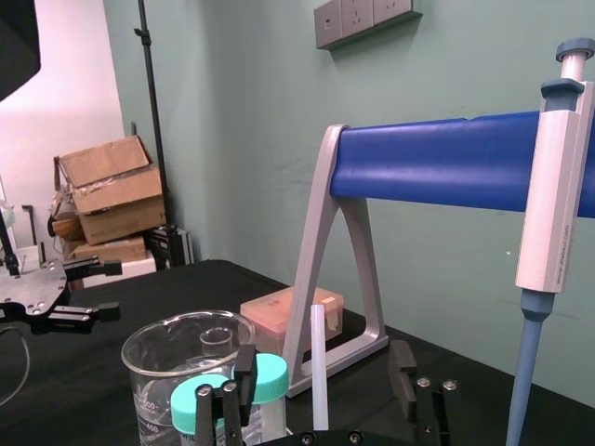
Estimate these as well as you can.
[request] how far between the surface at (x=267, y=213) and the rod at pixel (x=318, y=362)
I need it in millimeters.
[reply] 1072mm
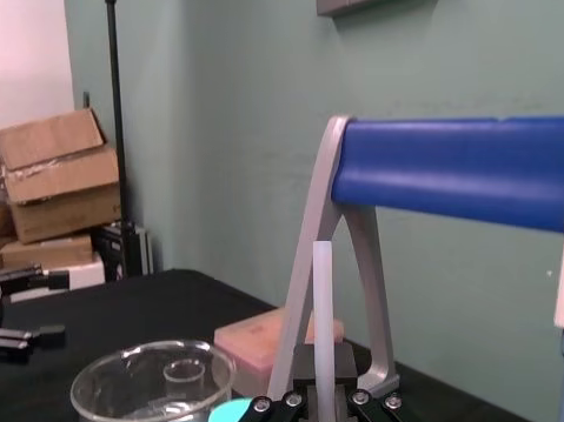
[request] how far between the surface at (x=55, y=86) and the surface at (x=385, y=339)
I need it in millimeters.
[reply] 2543mm
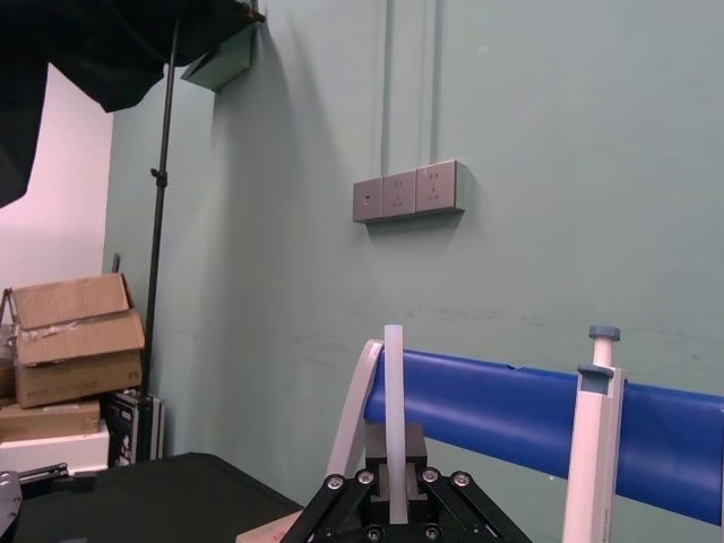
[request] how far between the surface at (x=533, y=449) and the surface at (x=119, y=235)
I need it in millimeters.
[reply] 2454mm
